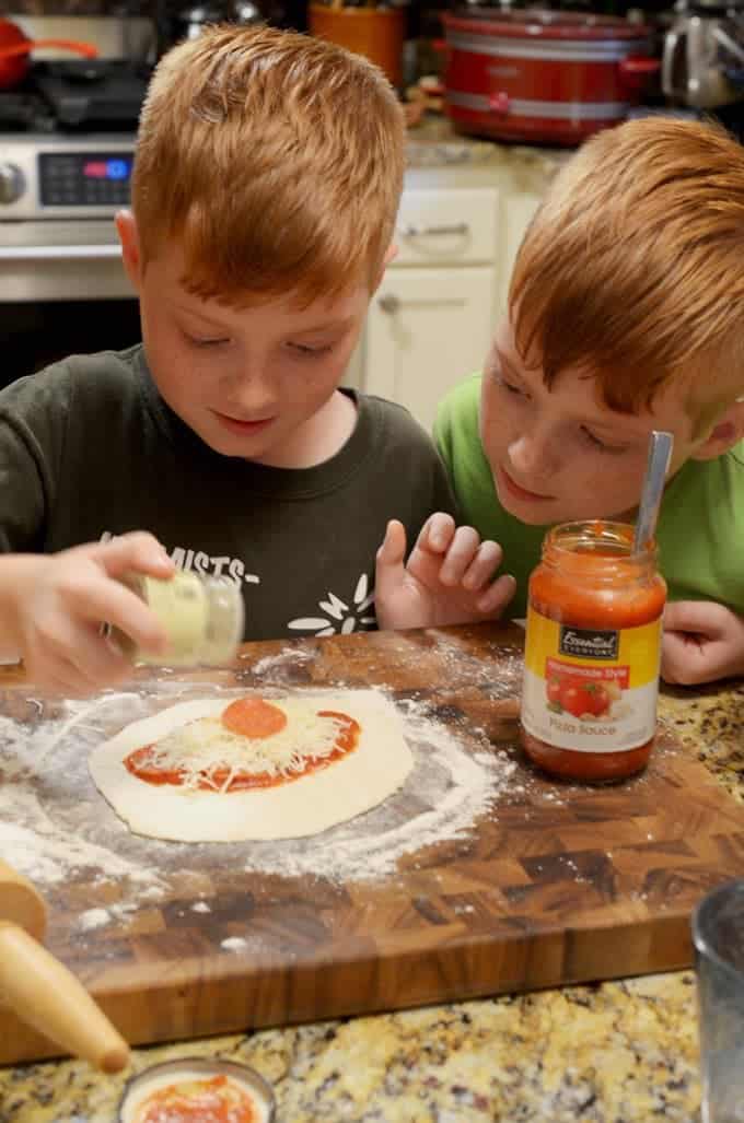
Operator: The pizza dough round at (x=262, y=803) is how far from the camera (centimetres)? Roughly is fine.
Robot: Around 142 centimetres.
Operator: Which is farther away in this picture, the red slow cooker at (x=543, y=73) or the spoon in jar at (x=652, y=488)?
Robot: Farther: the red slow cooker
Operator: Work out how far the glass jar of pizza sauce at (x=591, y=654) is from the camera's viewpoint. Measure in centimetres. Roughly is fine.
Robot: Around 142 centimetres.
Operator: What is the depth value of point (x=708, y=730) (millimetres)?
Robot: Looks like 1591 millimetres.
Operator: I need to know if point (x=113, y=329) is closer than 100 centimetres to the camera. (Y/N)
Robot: N
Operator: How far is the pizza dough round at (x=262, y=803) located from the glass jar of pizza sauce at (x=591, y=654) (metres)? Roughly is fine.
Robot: About 0.23 metres.
